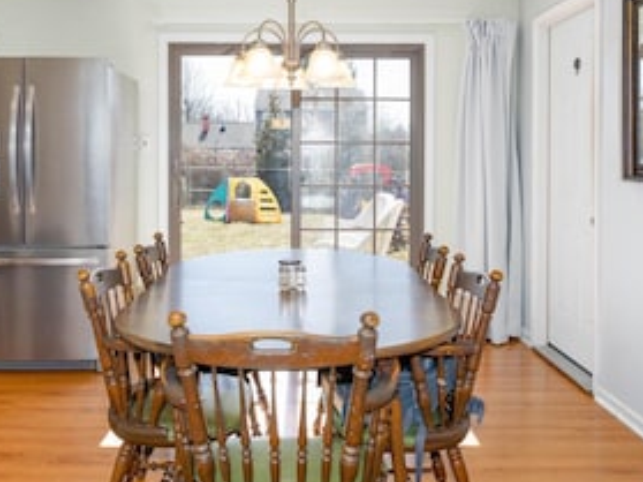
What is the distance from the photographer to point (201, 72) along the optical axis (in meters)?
5.10

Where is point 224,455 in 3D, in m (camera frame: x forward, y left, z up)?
(1.74, 0.22, -0.47)

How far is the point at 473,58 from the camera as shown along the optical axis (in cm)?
493

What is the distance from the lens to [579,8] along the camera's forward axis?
13.6ft

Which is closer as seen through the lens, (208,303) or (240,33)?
(208,303)

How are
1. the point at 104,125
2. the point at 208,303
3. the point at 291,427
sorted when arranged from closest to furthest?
1. the point at 208,303
2. the point at 291,427
3. the point at 104,125

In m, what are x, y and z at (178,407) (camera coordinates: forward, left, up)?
(1.75, 0.33, -0.37)

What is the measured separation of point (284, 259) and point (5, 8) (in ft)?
10.1

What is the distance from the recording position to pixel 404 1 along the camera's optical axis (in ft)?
16.4

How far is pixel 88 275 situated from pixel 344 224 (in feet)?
9.99

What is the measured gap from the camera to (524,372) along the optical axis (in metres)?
4.45

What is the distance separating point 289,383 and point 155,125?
2090 mm

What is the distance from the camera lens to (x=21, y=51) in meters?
4.92

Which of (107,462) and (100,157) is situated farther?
(100,157)

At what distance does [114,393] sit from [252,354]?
820 mm

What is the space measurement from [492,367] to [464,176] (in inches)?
50.0

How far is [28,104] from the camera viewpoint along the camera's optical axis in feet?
13.8

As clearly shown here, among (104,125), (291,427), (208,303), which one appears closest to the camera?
(208,303)

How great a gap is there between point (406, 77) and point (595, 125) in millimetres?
1518

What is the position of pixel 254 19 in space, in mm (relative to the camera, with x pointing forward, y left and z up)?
(4947, 456, 1502)

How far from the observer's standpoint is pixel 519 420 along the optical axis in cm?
366

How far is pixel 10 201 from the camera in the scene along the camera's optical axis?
4.28m

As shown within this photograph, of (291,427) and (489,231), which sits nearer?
(291,427)
